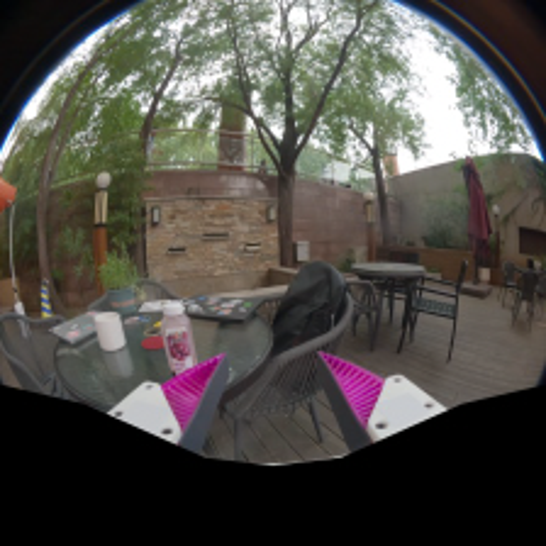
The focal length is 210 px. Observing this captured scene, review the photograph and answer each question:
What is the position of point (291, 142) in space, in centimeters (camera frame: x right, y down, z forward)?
(33.9, -257.5, 368.5)

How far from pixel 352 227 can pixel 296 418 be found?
494.5 cm

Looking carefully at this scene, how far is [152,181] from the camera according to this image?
2.937 meters

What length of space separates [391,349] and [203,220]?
334.4 centimetres

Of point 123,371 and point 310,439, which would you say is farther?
point 310,439

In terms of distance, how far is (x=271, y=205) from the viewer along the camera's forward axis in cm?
403.9

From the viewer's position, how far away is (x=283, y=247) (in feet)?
13.904

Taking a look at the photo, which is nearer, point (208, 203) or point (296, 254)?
point (208, 203)

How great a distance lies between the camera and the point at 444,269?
14.145 feet

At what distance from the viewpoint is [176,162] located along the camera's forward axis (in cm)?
312.1

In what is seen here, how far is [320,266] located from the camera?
84.9 cm

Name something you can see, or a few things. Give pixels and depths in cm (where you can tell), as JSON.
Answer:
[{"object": "white cup", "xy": [108, 330], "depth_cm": 43.0}, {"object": "glass patio table", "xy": [74, 366]}, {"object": "black bag", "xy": [310, 298], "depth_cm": 82.9}, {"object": "dark mesh chair", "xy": [288, 379]}, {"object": "brick wall", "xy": [215, 237], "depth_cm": 359.0}, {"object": "pink label", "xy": [176, 340], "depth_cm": 35.3}]

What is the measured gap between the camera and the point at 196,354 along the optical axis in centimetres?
48.3

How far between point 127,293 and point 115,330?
0.345 m

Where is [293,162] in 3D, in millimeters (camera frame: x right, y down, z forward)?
(391, -2205, 3881)

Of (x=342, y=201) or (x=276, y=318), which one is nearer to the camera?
(x=276, y=318)

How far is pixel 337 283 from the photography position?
0.737 metres

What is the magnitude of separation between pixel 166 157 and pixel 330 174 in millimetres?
3674
